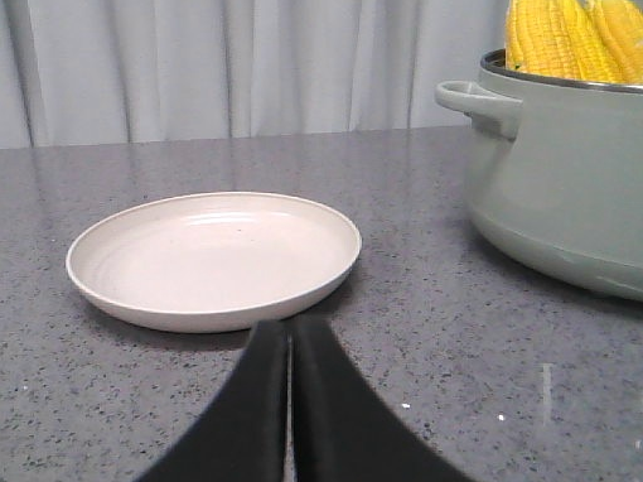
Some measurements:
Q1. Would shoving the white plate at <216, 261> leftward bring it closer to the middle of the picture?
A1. no

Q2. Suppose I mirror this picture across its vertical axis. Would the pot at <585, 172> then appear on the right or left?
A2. left

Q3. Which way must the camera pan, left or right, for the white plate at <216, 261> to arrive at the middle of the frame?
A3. left

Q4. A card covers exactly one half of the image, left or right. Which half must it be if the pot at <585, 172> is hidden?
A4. right

